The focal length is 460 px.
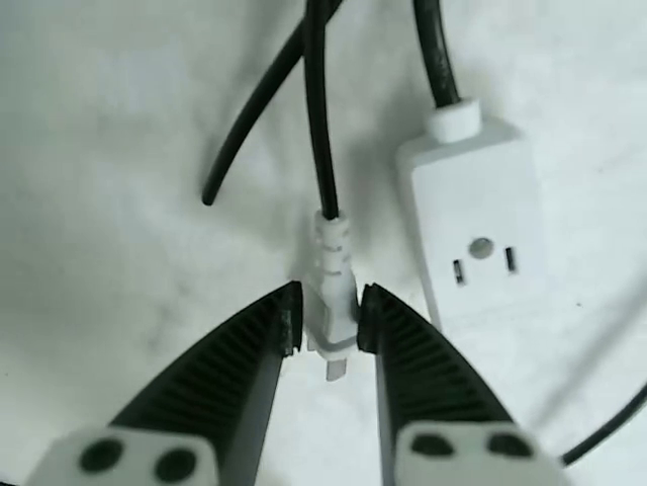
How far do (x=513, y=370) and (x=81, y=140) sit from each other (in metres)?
0.150

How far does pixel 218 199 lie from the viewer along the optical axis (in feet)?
0.422

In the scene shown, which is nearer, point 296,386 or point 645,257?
point 645,257

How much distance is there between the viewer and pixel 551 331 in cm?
14.6

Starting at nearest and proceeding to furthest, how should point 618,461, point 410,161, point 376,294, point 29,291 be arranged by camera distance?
point 410,161 → point 376,294 → point 29,291 → point 618,461

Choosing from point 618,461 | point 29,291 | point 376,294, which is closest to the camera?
point 376,294

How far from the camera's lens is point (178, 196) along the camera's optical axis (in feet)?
0.418

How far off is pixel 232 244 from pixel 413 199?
0.059 metres

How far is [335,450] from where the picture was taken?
0.184 metres

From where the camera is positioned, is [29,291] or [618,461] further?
[618,461]

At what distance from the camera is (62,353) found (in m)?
0.164

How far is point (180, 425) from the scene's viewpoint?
3.30 inches

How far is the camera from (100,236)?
13.6 centimetres

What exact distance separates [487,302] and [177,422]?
0.242 ft

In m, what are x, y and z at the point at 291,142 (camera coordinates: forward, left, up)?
(0.119, 0.007, 0.024)

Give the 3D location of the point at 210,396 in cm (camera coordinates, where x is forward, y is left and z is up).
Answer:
(9.1, 2.1, -3.2)

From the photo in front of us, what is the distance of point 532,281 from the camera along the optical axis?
0.356ft

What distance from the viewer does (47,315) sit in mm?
155

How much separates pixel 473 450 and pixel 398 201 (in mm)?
69

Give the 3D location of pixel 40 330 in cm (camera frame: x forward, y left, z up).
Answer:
(15.8, 9.5, -3.2)

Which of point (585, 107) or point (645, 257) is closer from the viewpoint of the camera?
point (585, 107)

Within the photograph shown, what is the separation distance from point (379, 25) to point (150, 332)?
11.7 centimetres

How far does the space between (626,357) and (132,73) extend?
17.0cm
